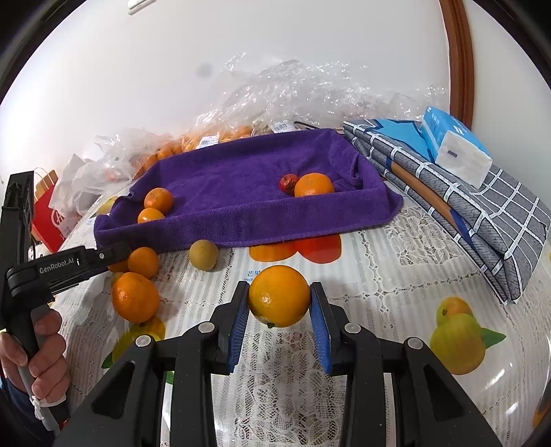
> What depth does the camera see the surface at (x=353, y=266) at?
Approximately 0.163 meters.
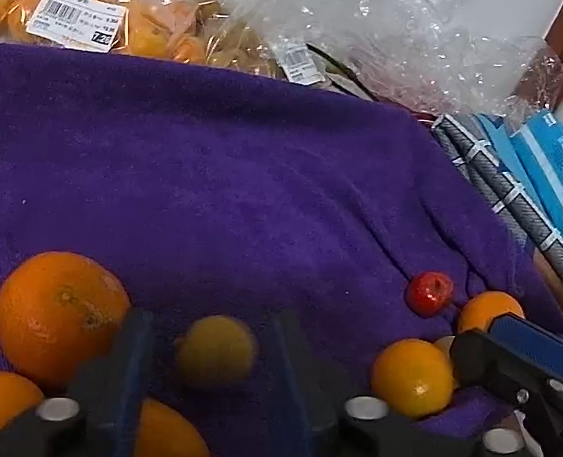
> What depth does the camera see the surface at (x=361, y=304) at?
Approximately 0.215 meters.
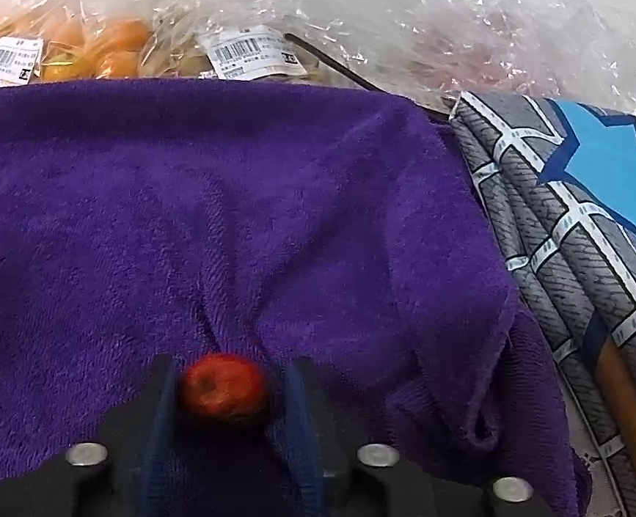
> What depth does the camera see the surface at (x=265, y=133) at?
Approximately 0.203 meters.
